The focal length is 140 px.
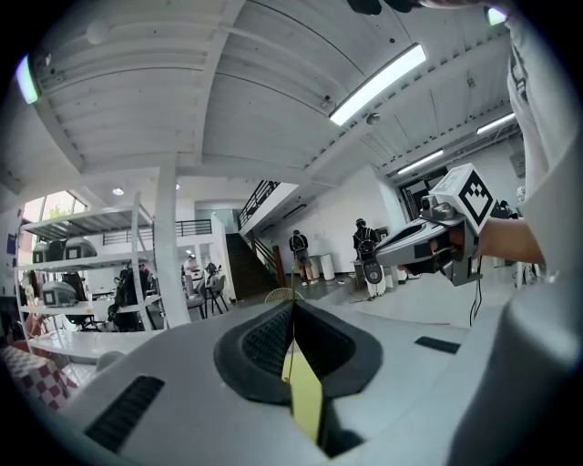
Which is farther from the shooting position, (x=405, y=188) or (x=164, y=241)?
(x=405, y=188)

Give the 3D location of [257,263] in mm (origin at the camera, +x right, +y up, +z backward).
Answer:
(-1288, -1152, -4886)

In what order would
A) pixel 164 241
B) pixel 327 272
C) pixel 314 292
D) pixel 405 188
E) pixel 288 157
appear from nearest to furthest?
pixel 164 241 → pixel 288 157 → pixel 314 292 → pixel 327 272 → pixel 405 188

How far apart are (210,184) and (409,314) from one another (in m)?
7.975

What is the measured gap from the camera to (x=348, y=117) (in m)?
1.181

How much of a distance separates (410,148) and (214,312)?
5.829m

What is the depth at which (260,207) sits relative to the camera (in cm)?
460.4

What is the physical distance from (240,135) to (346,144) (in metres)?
1.626

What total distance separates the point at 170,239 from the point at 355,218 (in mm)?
3604

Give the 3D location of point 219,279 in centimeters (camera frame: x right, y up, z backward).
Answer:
(-143.5, -94.8, -246.1)

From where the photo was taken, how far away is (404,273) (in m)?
2.428

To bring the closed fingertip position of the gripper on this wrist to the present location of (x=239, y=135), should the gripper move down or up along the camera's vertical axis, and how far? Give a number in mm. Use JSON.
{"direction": "up", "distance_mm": 1381}

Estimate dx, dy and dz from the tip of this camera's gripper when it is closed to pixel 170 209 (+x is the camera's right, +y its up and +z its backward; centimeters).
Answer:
(-149.9, 32.9, -124.2)

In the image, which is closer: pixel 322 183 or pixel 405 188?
pixel 322 183

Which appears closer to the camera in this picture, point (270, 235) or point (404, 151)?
point (404, 151)

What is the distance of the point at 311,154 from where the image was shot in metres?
2.332

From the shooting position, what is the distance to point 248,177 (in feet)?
7.265

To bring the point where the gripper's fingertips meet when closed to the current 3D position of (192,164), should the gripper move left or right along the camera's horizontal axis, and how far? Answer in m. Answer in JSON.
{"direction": "left", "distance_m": 1.414}

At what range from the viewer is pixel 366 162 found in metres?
2.861

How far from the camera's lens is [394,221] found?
276.0 cm

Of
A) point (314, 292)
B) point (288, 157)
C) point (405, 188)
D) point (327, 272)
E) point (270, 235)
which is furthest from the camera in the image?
point (270, 235)

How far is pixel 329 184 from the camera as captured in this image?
3201 mm

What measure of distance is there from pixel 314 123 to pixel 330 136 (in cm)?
41.4

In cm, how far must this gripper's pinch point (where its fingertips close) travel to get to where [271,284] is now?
430.8

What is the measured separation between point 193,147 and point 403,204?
19.121 ft

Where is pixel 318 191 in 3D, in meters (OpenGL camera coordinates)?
(0.780, 1.228, -4.011)

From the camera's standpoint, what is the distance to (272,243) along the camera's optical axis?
21.246 feet
